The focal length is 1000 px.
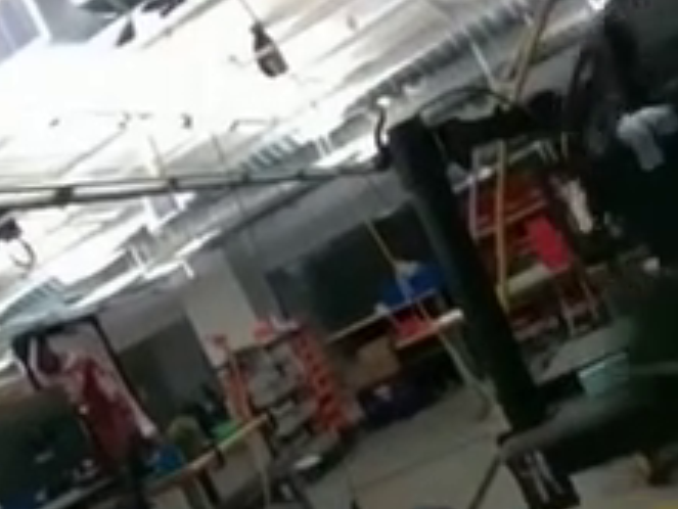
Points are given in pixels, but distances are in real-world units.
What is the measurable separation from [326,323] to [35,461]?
5.431ft

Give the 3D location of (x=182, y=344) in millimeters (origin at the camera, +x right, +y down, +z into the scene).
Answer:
(-802, 465, 5003)

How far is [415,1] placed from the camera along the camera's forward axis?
17.410ft

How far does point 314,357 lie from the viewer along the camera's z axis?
5.09 meters

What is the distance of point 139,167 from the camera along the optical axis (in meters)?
5.07

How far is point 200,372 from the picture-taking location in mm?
4976

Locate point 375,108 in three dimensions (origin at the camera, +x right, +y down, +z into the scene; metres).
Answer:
(0.178, -0.741, 5.318)

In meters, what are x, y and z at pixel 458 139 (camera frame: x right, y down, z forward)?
(0.135, -0.129, 1.183)

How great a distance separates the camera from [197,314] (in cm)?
507.3

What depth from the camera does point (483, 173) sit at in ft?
3.95

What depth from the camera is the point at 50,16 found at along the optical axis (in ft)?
11.31

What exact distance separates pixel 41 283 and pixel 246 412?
1233 mm

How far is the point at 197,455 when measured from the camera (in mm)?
4581

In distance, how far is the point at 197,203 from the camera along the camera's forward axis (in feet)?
16.97

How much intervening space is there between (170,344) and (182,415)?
1.253 feet
